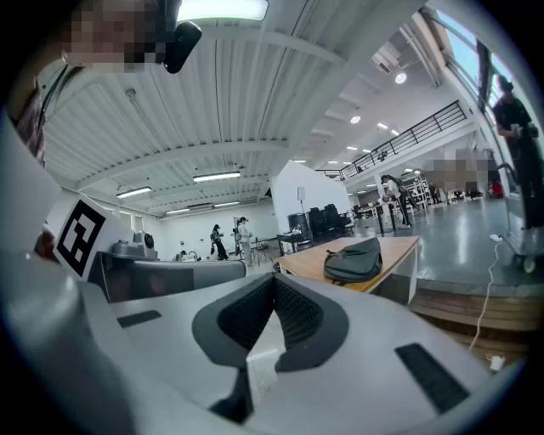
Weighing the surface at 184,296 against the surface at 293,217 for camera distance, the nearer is the surface at 184,296.
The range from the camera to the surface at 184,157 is 2.1 metres.
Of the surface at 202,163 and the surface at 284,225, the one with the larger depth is the surface at 284,225.
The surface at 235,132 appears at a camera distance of 2.1 metres.
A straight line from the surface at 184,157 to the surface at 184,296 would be 2.9 metres long.
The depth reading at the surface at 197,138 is 2.0 metres.
